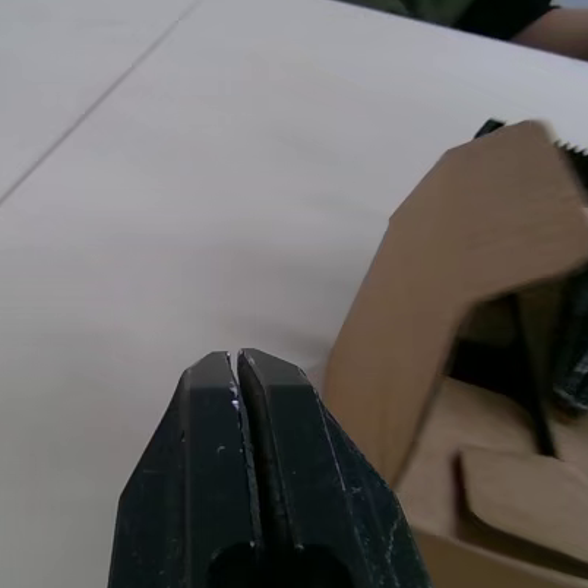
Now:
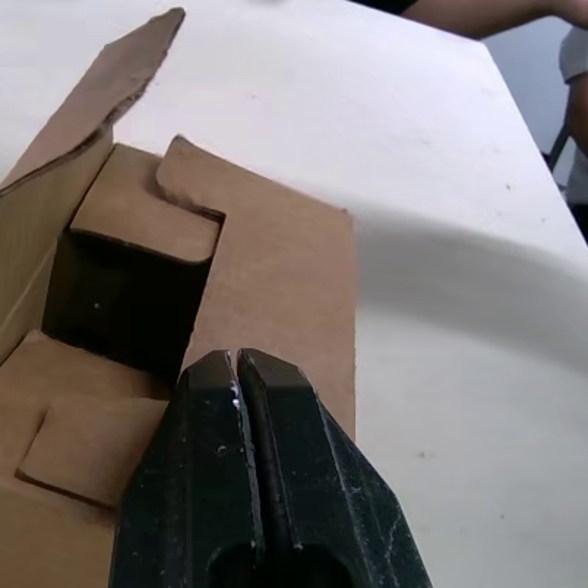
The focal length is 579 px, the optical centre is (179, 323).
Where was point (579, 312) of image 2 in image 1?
out of view
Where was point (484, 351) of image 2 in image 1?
out of view
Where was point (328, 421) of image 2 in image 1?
on the gripper
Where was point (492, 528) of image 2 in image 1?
out of view
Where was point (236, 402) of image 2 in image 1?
on the gripper
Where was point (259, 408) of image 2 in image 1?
on the gripper
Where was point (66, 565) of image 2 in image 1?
out of view
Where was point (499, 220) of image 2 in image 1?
out of view
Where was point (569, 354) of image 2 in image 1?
out of view
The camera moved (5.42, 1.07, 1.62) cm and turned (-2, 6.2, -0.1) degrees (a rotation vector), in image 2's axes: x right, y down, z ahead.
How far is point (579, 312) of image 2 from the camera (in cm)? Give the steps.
Same point in image 1: out of view, so can't triangulate
Depth: about 28.3 cm
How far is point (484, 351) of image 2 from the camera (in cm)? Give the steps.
Same point in image 1: out of view, so can't triangulate
Depth: about 24.8 cm
